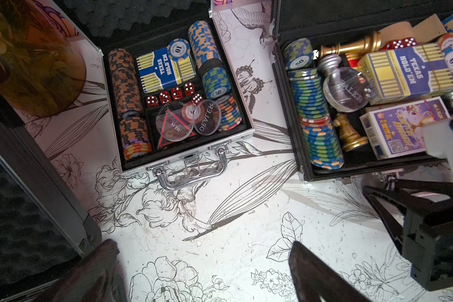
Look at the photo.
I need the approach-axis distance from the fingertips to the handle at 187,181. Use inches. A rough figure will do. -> 6 in.
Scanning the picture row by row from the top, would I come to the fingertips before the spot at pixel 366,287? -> Yes.
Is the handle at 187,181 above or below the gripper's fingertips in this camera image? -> Above.
